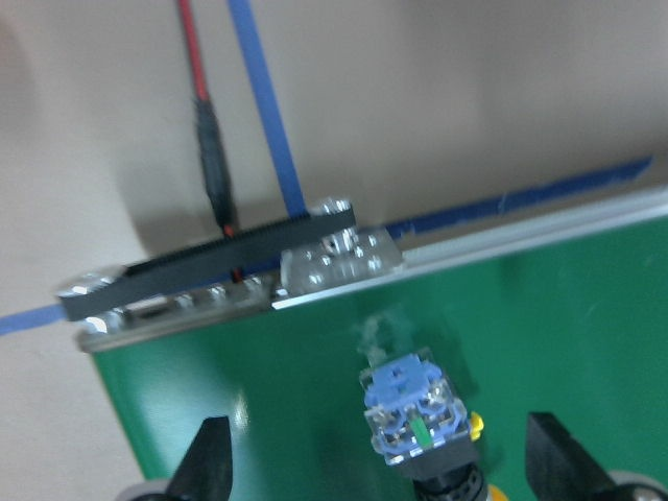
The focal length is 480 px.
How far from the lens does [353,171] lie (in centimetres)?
27.3

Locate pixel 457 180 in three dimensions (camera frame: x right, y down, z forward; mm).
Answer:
(69, -42, 277)

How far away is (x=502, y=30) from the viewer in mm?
260

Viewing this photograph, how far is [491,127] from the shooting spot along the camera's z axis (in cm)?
27.2

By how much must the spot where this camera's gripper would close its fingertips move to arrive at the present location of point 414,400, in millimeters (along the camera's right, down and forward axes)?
(18, 1, 30)

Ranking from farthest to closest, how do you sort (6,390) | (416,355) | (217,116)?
(6,390), (217,116), (416,355)

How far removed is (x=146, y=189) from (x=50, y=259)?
0.071 metres

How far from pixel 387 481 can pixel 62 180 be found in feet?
0.762

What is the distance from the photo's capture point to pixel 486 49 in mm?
262

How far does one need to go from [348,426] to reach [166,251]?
146 mm

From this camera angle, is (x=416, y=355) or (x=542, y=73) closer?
(x=416, y=355)

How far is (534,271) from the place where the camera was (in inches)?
7.99

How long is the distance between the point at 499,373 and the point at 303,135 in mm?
157

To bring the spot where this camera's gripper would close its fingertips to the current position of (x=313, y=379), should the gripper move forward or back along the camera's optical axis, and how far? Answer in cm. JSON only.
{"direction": "forward", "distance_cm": 4.8}

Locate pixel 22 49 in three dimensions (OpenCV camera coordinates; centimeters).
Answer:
(-16.4, -10.6, 25.1)

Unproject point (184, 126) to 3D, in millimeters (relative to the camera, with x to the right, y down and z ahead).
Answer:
(-83, -68, 263)

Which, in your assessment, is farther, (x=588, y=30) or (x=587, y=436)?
(x=588, y=30)

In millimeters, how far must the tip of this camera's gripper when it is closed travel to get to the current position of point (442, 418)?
41

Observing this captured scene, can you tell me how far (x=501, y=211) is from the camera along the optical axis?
0.281 meters

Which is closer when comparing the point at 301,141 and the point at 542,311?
the point at 542,311

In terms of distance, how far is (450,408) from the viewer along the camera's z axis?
191mm

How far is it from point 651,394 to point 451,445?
0.099m

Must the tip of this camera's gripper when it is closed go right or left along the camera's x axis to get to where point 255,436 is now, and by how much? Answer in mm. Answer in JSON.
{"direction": "left", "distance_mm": 49}

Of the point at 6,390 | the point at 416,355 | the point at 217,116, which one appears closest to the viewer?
the point at 416,355

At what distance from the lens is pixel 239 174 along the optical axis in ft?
0.885

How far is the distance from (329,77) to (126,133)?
11.4 centimetres

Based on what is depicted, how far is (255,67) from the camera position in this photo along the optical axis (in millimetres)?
257
